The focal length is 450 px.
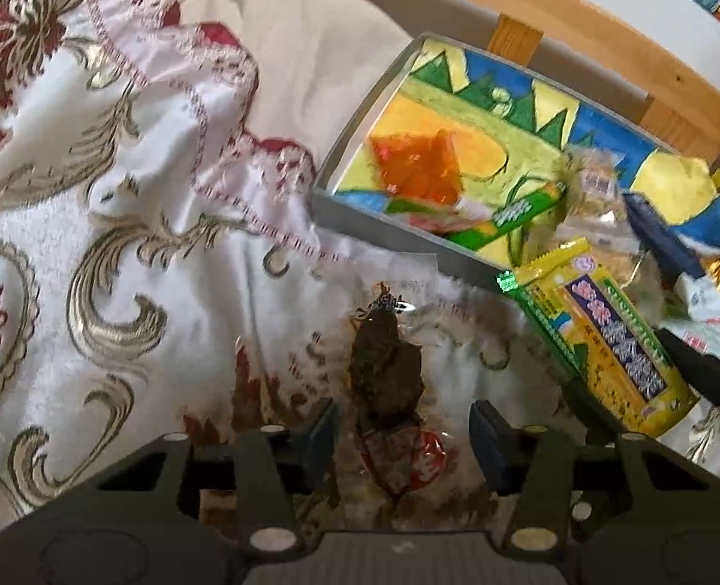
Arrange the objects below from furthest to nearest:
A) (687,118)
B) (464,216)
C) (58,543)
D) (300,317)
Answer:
(687,118), (464,216), (300,317), (58,543)

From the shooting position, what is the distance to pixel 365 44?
0.366 metres

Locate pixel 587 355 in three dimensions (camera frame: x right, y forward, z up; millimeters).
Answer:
(101, 179, -28)

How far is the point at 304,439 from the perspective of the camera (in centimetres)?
10.7

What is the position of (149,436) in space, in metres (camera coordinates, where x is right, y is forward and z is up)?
(-0.089, 0.165, -0.059)

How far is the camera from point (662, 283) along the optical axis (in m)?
0.264

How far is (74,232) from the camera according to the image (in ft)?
0.594

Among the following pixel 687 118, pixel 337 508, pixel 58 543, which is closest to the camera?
pixel 58 543

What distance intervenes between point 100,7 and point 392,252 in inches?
12.42

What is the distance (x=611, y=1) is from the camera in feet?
1.178

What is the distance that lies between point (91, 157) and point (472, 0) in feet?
1.176

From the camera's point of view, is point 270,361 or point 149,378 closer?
point 149,378

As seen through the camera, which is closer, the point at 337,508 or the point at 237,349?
the point at 337,508

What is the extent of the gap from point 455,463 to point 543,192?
22.0 centimetres

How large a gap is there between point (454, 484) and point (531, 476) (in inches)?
5.13

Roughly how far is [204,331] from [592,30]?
431 millimetres

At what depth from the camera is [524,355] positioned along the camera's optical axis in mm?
253

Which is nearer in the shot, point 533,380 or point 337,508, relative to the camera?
point 337,508

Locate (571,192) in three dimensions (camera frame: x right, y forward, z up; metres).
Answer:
(0.158, 0.303, 0.077)

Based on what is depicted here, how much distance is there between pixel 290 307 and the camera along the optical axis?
23.8 centimetres

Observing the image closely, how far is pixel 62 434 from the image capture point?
148mm

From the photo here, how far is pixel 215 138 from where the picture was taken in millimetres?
286

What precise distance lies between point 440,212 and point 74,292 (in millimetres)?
210
